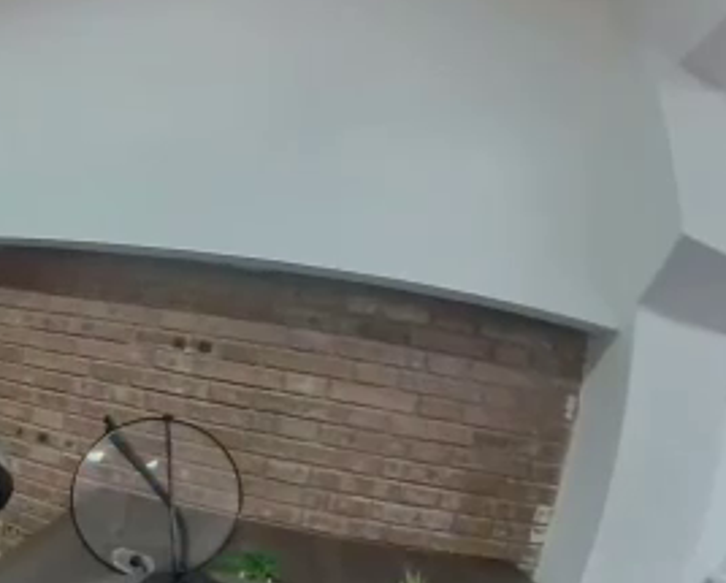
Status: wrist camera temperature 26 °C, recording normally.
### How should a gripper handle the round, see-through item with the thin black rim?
Gently, by its rim

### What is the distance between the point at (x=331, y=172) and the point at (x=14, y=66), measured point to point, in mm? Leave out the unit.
1065

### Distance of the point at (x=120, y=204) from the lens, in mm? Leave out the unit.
916

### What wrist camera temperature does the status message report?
26 °C

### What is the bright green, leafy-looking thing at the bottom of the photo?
A plant

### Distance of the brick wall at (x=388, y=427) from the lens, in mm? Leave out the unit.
1072

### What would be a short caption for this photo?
Brick recess beneath a pale wall

